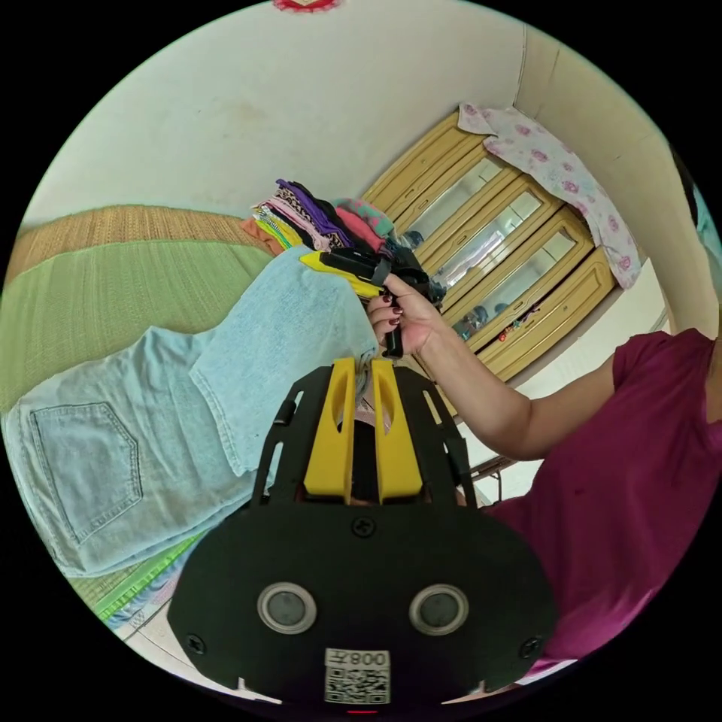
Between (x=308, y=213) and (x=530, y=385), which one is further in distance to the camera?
(x=530, y=385)

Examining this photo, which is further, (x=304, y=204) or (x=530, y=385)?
(x=530, y=385)

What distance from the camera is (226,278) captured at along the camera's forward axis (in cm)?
80.6

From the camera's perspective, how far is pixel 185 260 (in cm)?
67.1

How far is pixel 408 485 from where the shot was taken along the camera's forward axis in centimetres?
6.4

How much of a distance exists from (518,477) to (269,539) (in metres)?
3.778

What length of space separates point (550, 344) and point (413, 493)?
2.850 meters

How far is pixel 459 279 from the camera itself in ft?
6.914

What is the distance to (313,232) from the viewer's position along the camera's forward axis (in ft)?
3.594

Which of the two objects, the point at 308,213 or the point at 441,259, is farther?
the point at 441,259

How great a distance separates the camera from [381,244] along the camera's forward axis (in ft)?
4.930

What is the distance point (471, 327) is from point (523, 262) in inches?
38.77

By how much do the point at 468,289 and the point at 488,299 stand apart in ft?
0.860

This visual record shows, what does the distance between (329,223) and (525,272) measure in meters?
2.153

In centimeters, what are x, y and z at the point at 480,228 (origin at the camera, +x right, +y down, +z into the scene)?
(127.5, -153.1, 180.7)

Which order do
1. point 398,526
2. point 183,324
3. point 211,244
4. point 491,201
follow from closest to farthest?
point 398,526, point 183,324, point 211,244, point 491,201

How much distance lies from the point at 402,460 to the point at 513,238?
272.6 centimetres

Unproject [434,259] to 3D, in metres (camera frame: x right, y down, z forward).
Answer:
(0.790, -1.219, 2.108)

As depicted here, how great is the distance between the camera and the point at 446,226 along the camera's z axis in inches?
75.61

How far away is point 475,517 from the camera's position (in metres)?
0.047

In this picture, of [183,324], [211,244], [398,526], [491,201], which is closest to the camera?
[398,526]

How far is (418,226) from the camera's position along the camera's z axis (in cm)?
202.8

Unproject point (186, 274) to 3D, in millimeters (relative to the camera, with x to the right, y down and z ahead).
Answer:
(-745, -392, 649)
